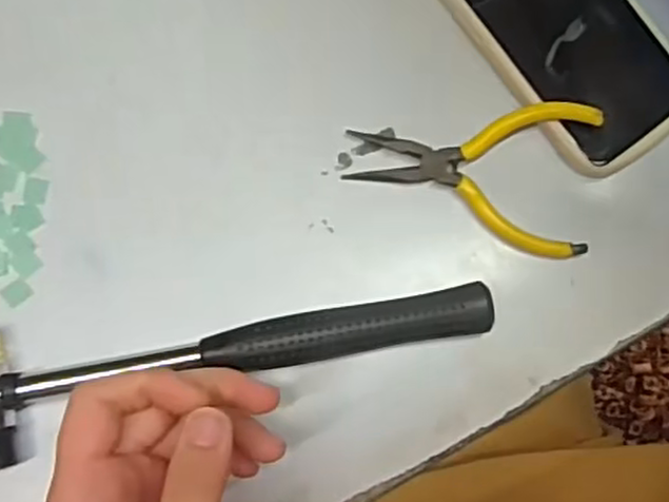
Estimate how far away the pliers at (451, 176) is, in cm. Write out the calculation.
Opposite edges: (346, 131), (586, 252)
True span parallel to the image plane ≈ 13.0 cm
Span in pixels = √((586 − 346)² + (252 − 131)²) = 269 px
Focal length ≈ 740 px
Distance from the camera = focal length × true span / span in pixels = 740 × 13.0 / 269 = 35.8 cm
